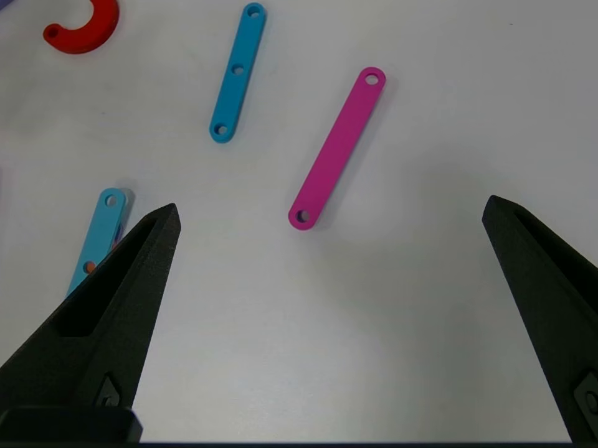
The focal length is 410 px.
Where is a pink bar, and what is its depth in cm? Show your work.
Location: (315, 191)
Endpoints: (297, 228), (378, 68)
Size in the image = sqrt((378 - 297)^2 + (228 - 68)^2) = 179 px
Real size ≈ 13.0 cm
Distance from the camera = focal length * real size / size in the image = 410 * 13.0 / 179 = 29.8 cm
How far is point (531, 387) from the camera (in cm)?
25.0
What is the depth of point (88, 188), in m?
0.311
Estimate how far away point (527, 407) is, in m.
0.248
